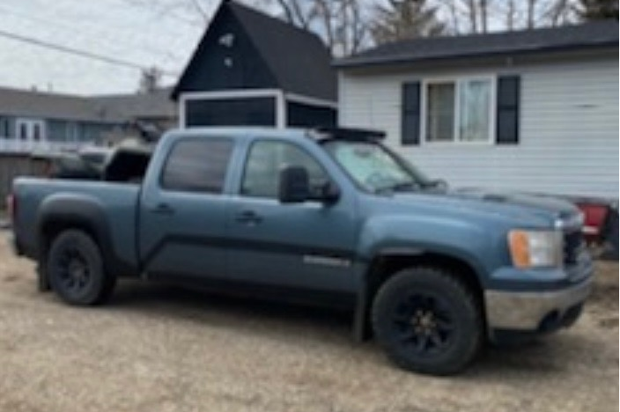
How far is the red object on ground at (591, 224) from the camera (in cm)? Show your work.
Edge pixels: (592, 202), (592, 242)
Real size ≈ 26.0 cm
Size in the image = 242 - 202 = 40 px
Focal length ≈ 820 px
Distance from the camera = focal length · real size / size in the image = 820 · 26.0 / 40 = 533.0 cm
